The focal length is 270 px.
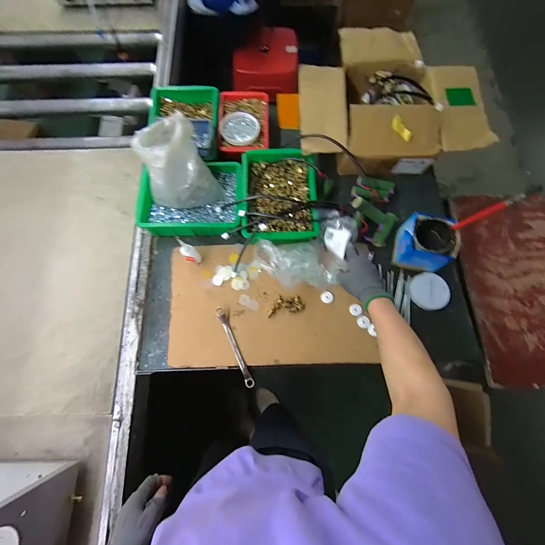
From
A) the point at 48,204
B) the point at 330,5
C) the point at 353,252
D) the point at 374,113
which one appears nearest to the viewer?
the point at 353,252

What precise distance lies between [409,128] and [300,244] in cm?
38.7

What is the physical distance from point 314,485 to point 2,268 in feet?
2.790

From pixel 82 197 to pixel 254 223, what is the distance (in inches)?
19.16

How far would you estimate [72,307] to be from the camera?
2.128 ft

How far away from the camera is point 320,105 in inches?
27.47

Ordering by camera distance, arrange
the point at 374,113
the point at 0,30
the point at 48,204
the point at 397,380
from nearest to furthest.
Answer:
the point at 397,380, the point at 374,113, the point at 48,204, the point at 0,30

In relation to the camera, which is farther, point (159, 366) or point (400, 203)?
point (400, 203)

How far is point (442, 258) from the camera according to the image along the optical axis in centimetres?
58.3

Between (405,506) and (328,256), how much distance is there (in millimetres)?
504

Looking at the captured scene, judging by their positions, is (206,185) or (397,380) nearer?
(397,380)

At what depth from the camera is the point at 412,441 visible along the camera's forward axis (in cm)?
26.0

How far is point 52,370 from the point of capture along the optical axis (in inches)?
23.59

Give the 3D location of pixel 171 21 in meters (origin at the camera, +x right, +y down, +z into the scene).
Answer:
(-0.347, -0.861, 0.909)

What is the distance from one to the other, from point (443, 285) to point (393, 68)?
602 mm

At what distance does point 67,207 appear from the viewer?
711 mm

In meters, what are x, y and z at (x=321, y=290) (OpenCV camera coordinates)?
(0.115, 0.042, 0.629)

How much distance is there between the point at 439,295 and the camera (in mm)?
616

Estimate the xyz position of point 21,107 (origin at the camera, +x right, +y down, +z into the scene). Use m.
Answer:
(-0.815, -0.534, 0.860)

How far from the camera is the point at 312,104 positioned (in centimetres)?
70.1

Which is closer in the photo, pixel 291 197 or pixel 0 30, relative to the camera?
pixel 291 197

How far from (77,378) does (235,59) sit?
54.47 inches

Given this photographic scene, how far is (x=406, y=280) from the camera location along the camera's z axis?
2.111 feet
